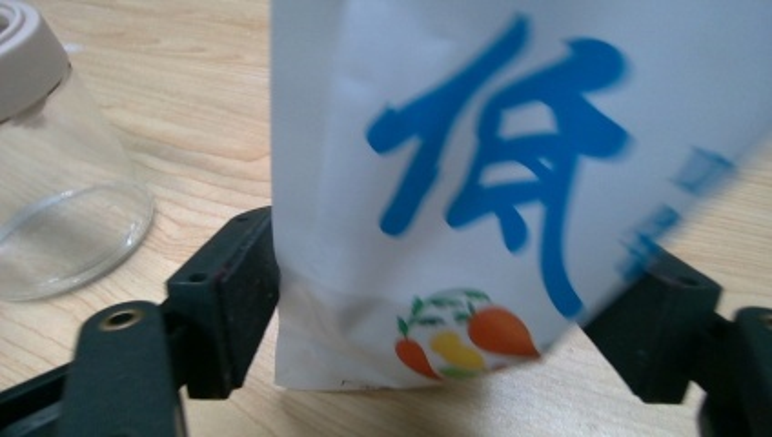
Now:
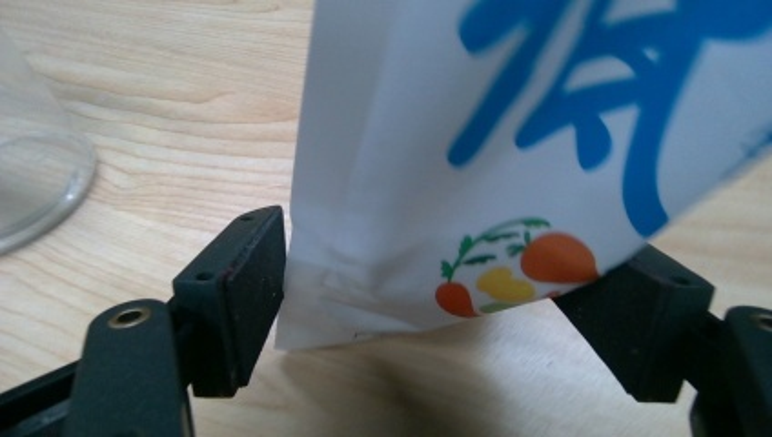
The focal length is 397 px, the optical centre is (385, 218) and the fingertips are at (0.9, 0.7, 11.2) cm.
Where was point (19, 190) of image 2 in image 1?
[87, 234]
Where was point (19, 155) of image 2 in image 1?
[92, 201]
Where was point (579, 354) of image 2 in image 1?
out of view
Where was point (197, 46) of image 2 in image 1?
[252, 107]
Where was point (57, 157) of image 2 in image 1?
[122, 205]
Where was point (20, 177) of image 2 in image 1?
[90, 222]
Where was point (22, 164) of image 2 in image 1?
[94, 210]
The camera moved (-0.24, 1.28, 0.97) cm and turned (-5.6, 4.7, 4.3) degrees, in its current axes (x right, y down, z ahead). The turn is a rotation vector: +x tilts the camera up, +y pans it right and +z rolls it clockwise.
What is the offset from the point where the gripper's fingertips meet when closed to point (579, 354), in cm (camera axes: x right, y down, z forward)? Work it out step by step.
Match in image 1: out of view, so can't triangulate
Estimated depth ≈ 12.7 cm
Right of the camera = (x − centre x) × depth / focal length = (579 − 385) × 12.7 / 397 = 6.2 cm
Down from the camera = (y − centre y) × depth / focal length = (354 − 218) × 12.7 / 397 = 4.4 cm
Offset = (right, down, depth) − fingertips = (6.2, 4.4, 12.7) − (0.9, 0.7, 11.2) = (5.3, 3.7, 1.5) cm
Between the fingers? no
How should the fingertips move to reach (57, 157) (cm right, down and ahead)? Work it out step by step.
Match in image 1: (122, 205)
Lens distortion: small
Corrected for the turn = (122, 205) rotated by (5.6, -4.7, -4.3) degrees = (69, 186)
Parallax in y = 186 − 157 = 29 px
Pixels from centre = 186 − 218 = -32 px
Depth = (focal length × move down − pixels from centre × move ahead) / parallax = (397 × 1.28 − (-32) × 0.97) / 29 = (508.16 − (-31.04)) / 29 = 539.2 / 29 = 18.6 cm
Right of the camera = (x − centre x) × depth / focal length = (57 − 385) × 18.6 / 397 = -15.4 cm
Down from the camera = (y − centre y) × depth / focal length = (157 − 218) × 18.6 / 397 = -2.9 cm
Offset = (right, down, depth) − fingertips = (-15.4, -2.9, 18.6) − (0.9, 0.7, 11.2) = (-16.3, -3.6, 7.4) cm
Between the fingers? no
